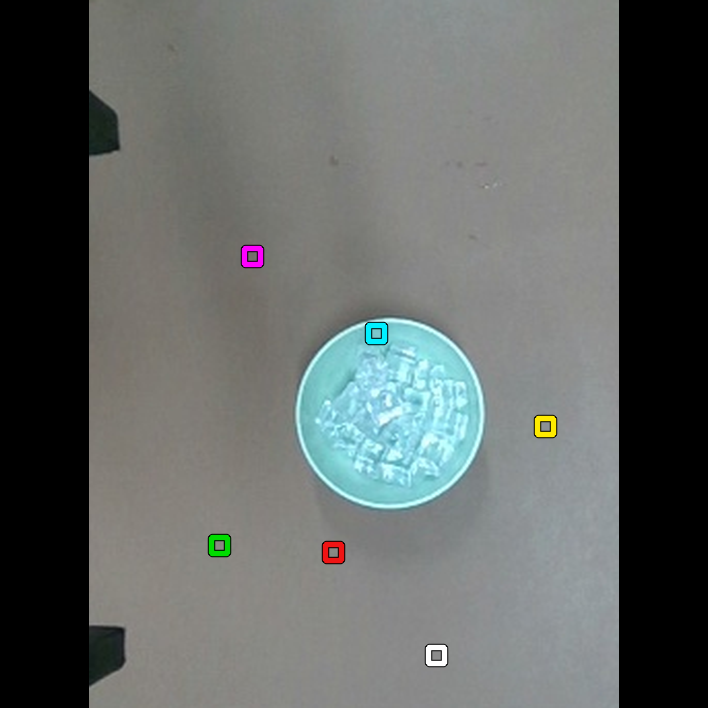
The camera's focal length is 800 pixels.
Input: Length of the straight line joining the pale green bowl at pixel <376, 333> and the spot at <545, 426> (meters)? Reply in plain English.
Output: The vector from the pale green bowl at pixel <376, 333> to the spot at <545, 426> has a length of 0.144m.
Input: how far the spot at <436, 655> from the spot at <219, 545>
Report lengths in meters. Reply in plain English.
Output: The vector from the spot at <436, 655> to the spot at <219, 545> has a length of 0.190m.
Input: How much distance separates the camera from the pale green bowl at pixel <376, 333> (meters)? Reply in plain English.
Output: From the lens, the pale green bowl at pixel <376, 333> is about 0.587m away.
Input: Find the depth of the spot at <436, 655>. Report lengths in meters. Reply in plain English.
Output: The z-distance from the camera to the spot at <436, 655> is 0.585m.
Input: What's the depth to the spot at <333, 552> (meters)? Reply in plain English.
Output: From the lens, the spot at <333, 552> is about 0.608m away.
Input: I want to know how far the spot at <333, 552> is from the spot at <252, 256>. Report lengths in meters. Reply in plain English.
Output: Going straight from the spot at <333, 552> to the spot at <252, 256> covers 0.240m.
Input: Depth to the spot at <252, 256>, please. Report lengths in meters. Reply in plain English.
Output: The spot at <252, 256> is at a depth of 0.647m.
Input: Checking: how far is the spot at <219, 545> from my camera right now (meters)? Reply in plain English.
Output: The camera's distance to the spot at <219, 545> comes out to 0.625m.
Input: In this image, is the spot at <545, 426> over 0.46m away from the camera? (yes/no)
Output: Yes.
